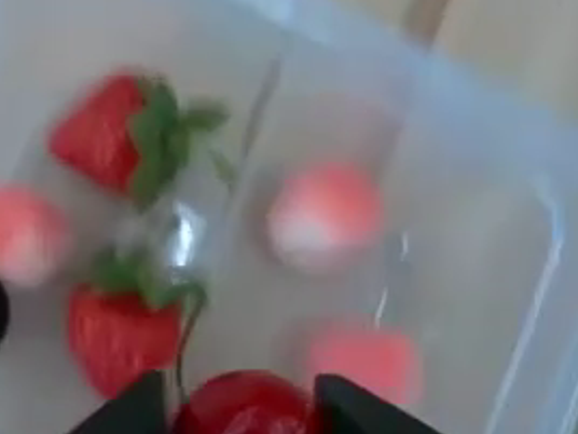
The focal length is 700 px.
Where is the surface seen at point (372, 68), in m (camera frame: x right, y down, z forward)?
(0.025, -0.047, 0.235)

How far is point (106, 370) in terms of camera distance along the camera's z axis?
175 mm

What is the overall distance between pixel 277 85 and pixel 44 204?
8.3 centimetres

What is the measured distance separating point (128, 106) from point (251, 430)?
120 millimetres

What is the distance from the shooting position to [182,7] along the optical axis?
215 millimetres

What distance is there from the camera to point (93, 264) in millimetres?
190

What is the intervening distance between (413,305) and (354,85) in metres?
0.07

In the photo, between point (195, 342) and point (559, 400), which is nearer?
point (195, 342)

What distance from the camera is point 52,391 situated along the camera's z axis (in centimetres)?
19.9

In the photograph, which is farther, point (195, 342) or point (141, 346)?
point (195, 342)

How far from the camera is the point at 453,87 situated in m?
0.24

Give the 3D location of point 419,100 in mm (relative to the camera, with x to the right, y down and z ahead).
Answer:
(41, -37, 241)

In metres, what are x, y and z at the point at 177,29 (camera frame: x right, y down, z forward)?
(-0.034, -0.057, 0.215)

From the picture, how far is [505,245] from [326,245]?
0.256 feet

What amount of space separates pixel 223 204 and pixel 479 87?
96 mm

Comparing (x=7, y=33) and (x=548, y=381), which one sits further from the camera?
(x=548, y=381)

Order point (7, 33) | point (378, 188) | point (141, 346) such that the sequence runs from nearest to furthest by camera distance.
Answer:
1. point (141, 346)
2. point (7, 33)
3. point (378, 188)

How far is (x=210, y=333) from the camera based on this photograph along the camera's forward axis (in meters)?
0.21

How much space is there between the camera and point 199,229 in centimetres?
21.4

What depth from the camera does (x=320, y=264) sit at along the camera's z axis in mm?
212

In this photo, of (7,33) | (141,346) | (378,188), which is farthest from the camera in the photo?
(378,188)

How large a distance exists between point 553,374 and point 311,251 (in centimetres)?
10.9

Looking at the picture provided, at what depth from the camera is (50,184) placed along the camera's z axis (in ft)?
0.66
